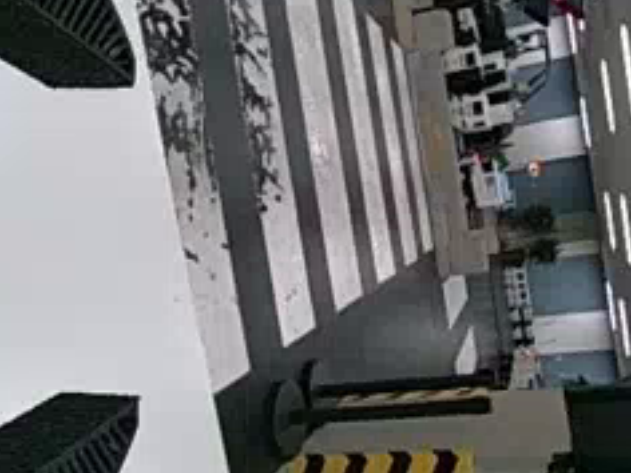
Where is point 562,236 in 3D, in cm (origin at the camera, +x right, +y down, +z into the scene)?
(577.9, 0.2, 1320.3)

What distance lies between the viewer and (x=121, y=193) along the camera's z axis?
25.02 inches

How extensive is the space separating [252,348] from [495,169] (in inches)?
292.38

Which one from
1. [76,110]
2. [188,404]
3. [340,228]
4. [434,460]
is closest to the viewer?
[76,110]

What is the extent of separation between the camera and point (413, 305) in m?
5.085

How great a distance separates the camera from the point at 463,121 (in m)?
8.897

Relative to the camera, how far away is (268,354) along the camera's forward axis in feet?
8.253

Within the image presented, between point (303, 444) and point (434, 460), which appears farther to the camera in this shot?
point (303, 444)

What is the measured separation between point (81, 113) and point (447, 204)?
6.535 meters

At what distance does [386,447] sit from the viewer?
253.1 cm

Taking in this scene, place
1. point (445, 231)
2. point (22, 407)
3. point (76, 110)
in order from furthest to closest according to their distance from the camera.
point (445, 231) > point (76, 110) > point (22, 407)

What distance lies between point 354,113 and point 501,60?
242.40 inches

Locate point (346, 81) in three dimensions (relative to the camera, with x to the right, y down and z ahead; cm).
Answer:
(22.5, -110.6, 413.8)

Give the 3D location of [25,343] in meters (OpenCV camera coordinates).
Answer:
(-0.242, 0.090, 0.499)

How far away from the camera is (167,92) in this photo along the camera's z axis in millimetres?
2075

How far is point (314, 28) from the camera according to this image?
11.925ft

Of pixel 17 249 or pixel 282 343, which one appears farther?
pixel 282 343

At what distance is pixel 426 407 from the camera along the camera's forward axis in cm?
227.1

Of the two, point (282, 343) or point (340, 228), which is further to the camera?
point (340, 228)

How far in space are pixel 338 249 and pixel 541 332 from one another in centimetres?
1157.3

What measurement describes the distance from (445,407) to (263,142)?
4.697 ft

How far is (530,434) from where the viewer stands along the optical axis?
2.394 meters

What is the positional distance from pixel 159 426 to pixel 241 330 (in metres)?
1.711
